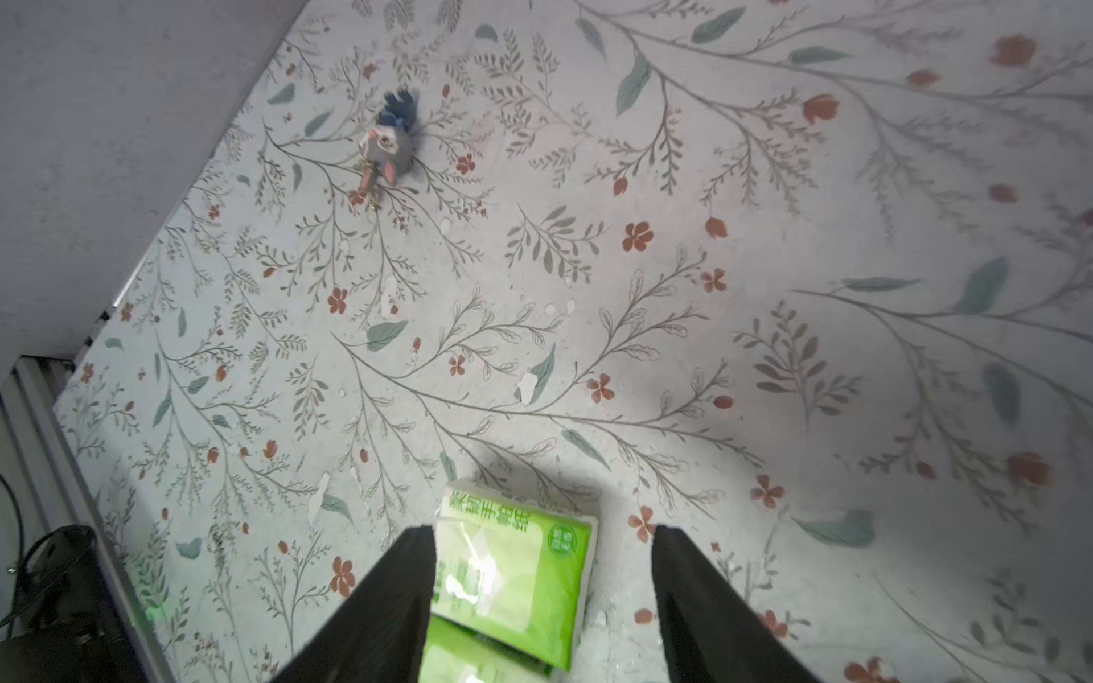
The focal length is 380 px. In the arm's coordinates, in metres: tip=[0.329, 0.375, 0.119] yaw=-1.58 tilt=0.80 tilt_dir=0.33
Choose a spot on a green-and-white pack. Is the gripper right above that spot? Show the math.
Green-and-white pack: at (514, 553)
Going straight down, the gripper lands at: (610, 504)
Gap right in the picture ≈ -0.037 m
Gap up in the picture ≈ -0.017 m
Picture right, in the arm's axes = (cos(yaw), sin(yaw)) = (cos(-1.58), sin(-1.58)) = (-0.009, -1.000)
Picture up, in the arm's axes = (-sin(yaw), cos(yaw)) = (1.000, -0.009)
Move = gap right × picture right + gap up × picture up = -0.037 × (-0.009, -1.000) + (-0.017) × (1.000, -0.009) = (-0.017, 0.037) m
Goal = tip + move = (0.329, 0.375) + (-0.017, 0.037) = (0.312, 0.412) m
Distance to move = √((-0.017)² + 0.037²) = 0.041 m
Lined up (within 0.02 m)? 0.041 ≥ 0.02, so no
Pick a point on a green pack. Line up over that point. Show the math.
Green pack: at (461, 658)
Going straight down, the gripper lands at: (610, 504)
Gap right in the picture ≈ -0.061 m
Gap up in the picture ≈ -0.058 m
Picture right, in the arm's axes = (cos(yaw), sin(yaw)) = (cos(-1.58), sin(-1.58)) = (-0.009, -1.000)
Picture up, in the arm's axes = (-sin(yaw), cos(yaw)) = (1.000, -0.009)
Move = gap right × picture right + gap up × picture up = -0.061 × (-0.009, -1.000) + (-0.058) × (1.000, -0.009) = (-0.057, 0.062) m
Goal = tip + move = (0.329, 0.375) + (-0.057, 0.062) = (0.272, 0.437) m
Distance to move = √((-0.057)² + 0.062²) = 0.084 m
Lined up to begin with (within 0.02 m)? 0.084 ≥ 0.02, so no
